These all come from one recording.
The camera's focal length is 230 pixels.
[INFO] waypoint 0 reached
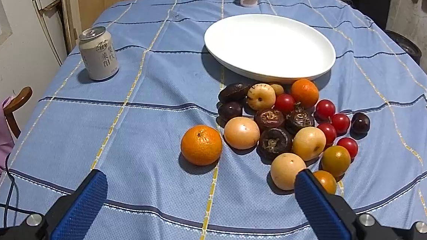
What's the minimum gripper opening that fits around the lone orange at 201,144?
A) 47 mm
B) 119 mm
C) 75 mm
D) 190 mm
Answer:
A)
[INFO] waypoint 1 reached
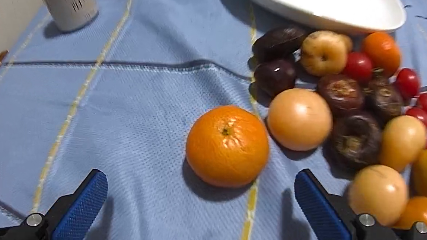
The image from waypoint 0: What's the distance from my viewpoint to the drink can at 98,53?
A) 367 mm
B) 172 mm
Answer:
A)
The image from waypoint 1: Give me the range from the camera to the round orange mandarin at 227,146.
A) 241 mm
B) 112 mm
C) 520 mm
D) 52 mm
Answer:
B)
